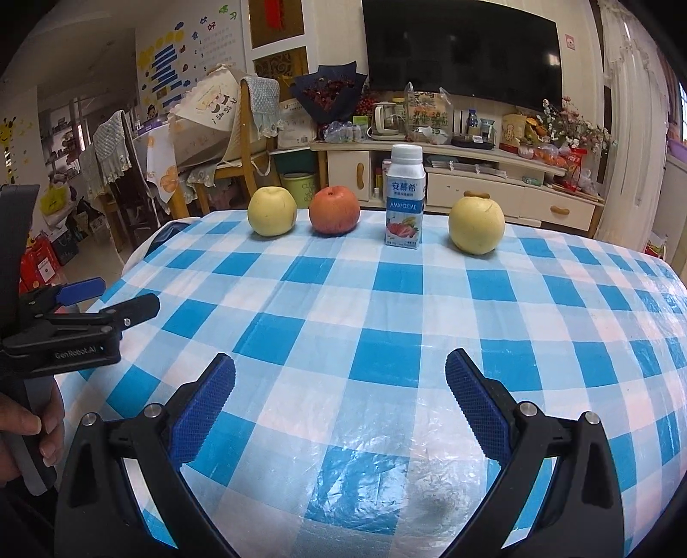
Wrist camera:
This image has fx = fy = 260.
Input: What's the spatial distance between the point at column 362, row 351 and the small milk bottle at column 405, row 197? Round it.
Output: The real-world distance between the point at column 362, row 351 and the small milk bottle at column 405, row 197 is approximately 20 cm.
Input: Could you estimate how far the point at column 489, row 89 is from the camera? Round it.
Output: From the look of it, the point at column 489, row 89 is 103 cm from the camera.
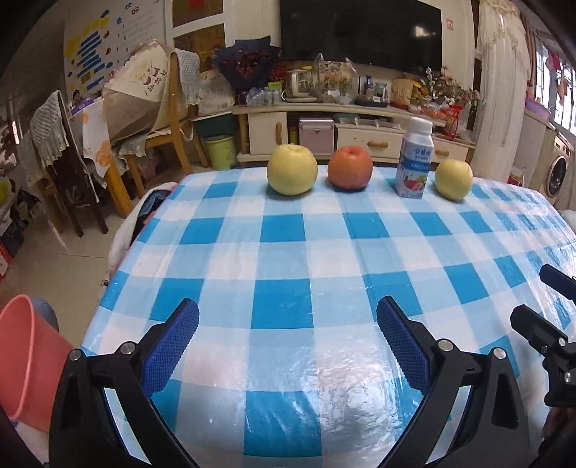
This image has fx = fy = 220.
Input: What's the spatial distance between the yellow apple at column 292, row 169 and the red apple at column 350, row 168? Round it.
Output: The real-world distance between the yellow apple at column 292, row 169 and the red apple at column 350, row 168 is approximately 9 cm.
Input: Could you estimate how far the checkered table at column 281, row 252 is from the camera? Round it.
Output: From the look of it, the checkered table at column 281, row 252 is 26 cm from the camera.
